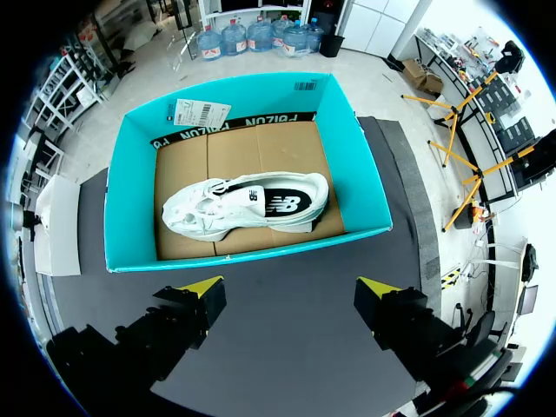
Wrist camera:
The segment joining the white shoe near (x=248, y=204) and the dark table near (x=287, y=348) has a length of 29.5 centimeters.
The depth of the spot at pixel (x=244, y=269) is 32.2 centimeters.
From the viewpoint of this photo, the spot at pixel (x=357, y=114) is 137.6 centimeters away.
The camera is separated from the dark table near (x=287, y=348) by 29.7 centimeters.
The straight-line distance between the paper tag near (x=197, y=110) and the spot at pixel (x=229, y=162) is 13.0 centimeters.
